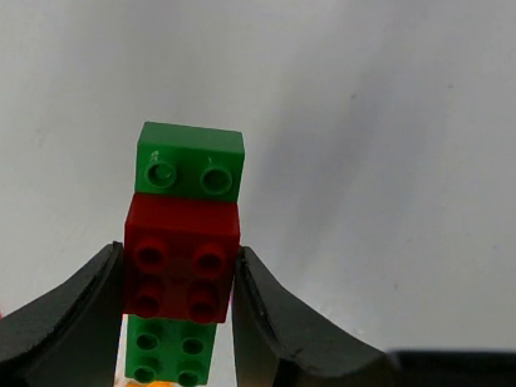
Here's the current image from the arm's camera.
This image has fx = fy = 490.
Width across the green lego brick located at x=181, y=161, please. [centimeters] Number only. 3
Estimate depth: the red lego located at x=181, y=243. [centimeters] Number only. 13
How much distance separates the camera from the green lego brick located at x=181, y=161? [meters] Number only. 0.14
